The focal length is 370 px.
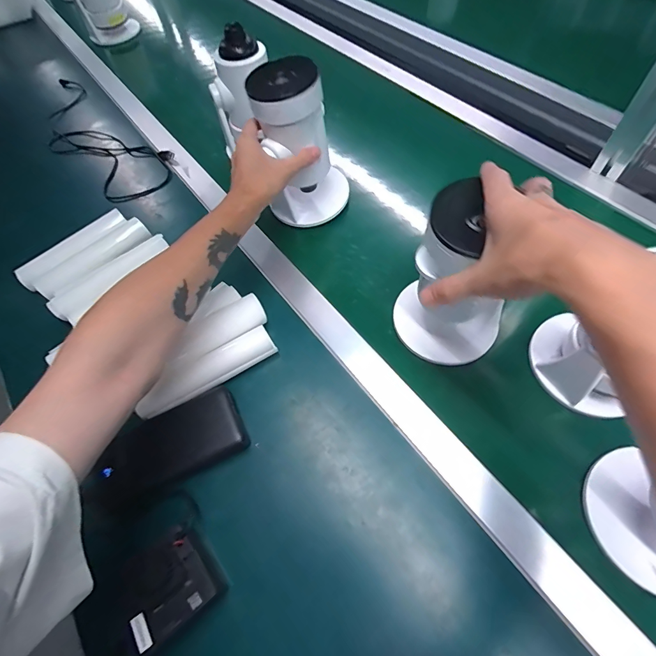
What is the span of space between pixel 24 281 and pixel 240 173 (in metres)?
0.349

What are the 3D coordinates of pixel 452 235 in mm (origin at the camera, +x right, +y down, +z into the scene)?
(103, -77, 306)

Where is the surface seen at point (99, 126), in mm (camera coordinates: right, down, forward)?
(-453, -400, 734)

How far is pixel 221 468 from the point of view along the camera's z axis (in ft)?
1.261

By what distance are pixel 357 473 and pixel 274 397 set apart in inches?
4.87

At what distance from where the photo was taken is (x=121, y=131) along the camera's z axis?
0.704 meters

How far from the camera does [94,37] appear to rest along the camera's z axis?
0.812m

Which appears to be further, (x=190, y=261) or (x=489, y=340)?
(x=489, y=340)

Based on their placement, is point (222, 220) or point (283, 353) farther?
point (283, 353)

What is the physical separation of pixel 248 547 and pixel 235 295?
0.275 metres

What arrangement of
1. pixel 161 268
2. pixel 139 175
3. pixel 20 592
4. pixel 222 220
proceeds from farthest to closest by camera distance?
1. pixel 139 175
2. pixel 222 220
3. pixel 161 268
4. pixel 20 592

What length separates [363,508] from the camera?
1.193ft

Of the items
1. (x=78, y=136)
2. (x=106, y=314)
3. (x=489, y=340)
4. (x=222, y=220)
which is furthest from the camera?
(x=78, y=136)

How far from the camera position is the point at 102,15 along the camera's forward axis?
2.585ft

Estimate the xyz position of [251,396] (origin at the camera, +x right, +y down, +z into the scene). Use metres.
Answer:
(-0.088, 0.079, 0.428)

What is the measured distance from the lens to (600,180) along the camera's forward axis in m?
0.542

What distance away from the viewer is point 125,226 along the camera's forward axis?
53.4 cm

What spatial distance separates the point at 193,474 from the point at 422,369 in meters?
0.294

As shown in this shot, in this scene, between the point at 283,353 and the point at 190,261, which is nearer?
the point at 190,261

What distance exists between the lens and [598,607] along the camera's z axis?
427 mm

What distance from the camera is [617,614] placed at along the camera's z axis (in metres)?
0.414

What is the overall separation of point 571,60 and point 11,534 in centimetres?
130.0

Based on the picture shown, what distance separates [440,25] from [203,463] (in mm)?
1151
